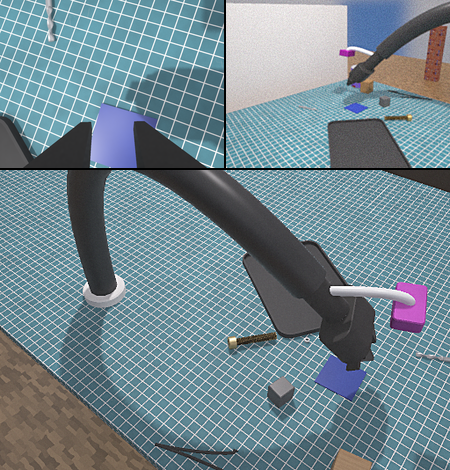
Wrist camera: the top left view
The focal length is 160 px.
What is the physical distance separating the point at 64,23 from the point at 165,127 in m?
0.192

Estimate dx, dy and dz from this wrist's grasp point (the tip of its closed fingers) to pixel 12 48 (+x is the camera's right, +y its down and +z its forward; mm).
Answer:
(-143, -78, 125)

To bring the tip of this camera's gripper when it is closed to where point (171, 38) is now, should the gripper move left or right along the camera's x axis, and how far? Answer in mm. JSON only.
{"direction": "right", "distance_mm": 75}

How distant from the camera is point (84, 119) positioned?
0.693ft

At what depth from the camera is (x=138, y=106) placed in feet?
0.668

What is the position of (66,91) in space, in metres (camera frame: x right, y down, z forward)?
(-0.060, 0.010, 0.218)

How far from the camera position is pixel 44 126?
8.56 inches

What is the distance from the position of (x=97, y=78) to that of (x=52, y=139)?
10.0 cm

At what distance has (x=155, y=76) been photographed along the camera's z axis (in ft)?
0.671

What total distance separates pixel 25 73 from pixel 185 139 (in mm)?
227

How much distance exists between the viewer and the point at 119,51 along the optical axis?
8.40 inches

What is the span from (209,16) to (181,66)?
0.073m

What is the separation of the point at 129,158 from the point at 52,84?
5.41 inches

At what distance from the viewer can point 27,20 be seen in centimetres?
23.5

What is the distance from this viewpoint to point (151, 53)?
0.681 ft

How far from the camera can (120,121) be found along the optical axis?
0.202 m

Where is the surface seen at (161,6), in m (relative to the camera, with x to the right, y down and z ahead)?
(0.064, -0.101, 0.212)

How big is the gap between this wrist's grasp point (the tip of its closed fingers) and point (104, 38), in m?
0.140

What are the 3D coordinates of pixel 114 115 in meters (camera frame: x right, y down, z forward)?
(0.003, 0.040, 0.204)

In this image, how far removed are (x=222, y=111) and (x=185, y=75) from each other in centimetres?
5.9

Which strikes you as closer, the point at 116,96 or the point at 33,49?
the point at 116,96

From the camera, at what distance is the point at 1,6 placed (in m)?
0.243
